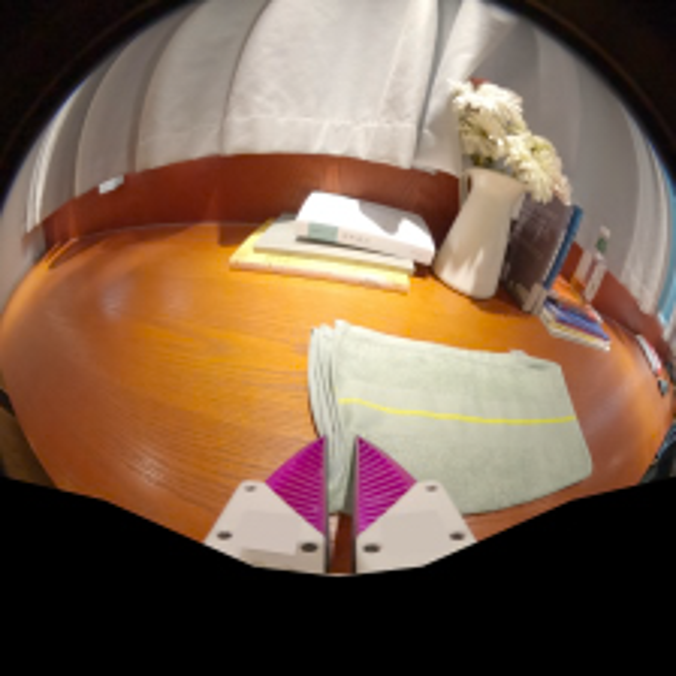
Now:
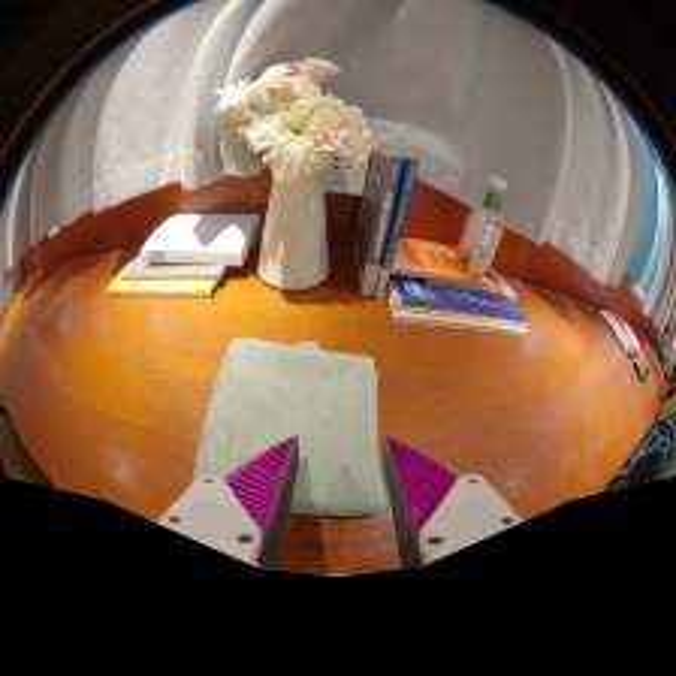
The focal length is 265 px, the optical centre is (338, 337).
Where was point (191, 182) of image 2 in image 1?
[406, 160]
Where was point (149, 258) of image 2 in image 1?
[308, 231]
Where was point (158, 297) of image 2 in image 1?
[329, 282]
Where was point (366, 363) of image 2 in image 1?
[558, 368]
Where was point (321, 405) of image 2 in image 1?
[551, 402]
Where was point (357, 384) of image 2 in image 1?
[560, 385]
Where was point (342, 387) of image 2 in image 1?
[555, 387]
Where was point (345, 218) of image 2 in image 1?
hidden
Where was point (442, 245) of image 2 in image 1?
hidden
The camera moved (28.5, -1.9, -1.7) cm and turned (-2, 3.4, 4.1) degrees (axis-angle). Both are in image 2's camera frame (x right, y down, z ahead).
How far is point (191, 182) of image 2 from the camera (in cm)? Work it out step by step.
Same point in image 1: (406, 160)
Lens distortion: too large to triangulate
Depth by eye ≈ 30.7 cm
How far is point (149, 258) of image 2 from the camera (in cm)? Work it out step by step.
Same point in image 1: (308, 231)
Lens distortion: too large to triangulate
Depth by eye ≈ 39.5 cm
